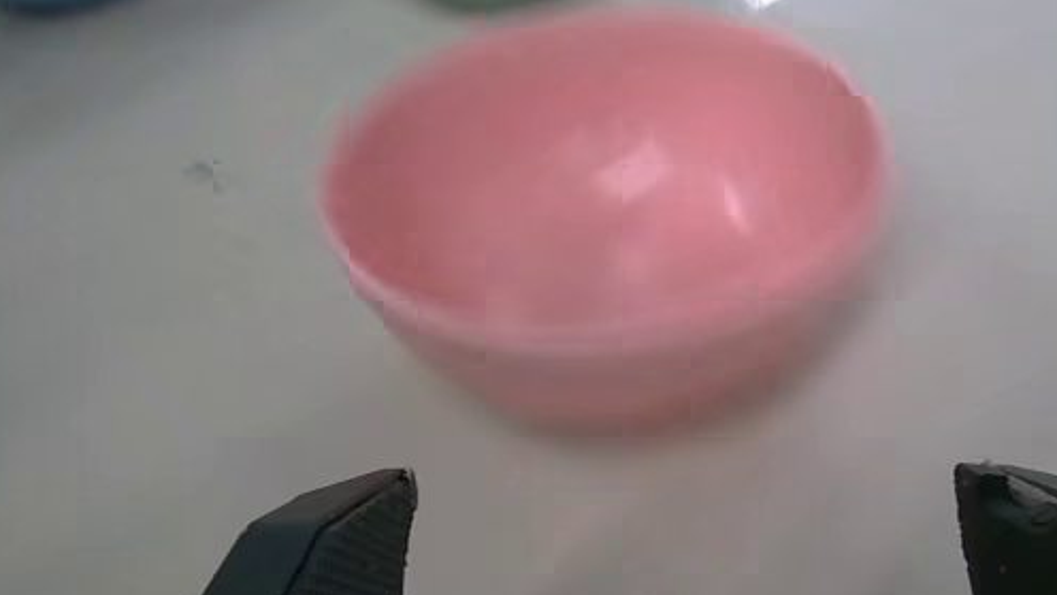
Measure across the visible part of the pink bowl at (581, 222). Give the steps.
Physical span ≈ 12.5 cm
Opposite edges: (341, 257), (885, 179)
Span in pixels = sqrt((885 - 341)^2 + (257 - 179)^2) = 550 px
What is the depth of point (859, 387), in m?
0.206
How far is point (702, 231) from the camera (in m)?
0.235
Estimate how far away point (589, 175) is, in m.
0.245
